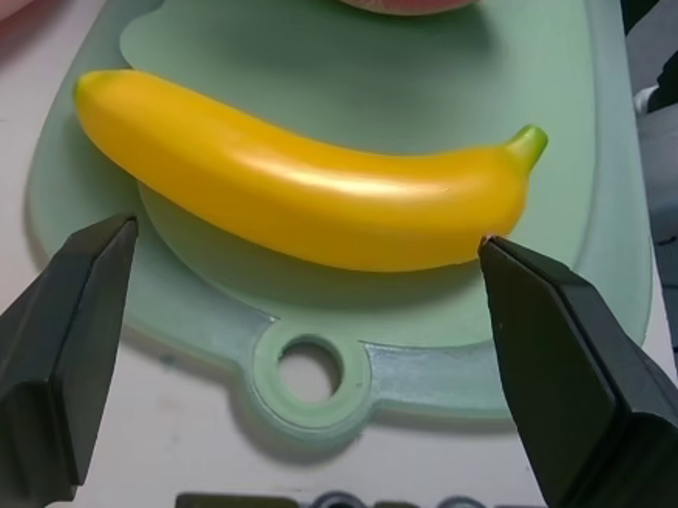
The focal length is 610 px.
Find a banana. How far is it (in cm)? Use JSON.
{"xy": [303, 190], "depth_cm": 18.3}
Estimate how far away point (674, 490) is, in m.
0.073
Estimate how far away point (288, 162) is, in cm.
18.6
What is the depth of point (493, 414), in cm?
18.1
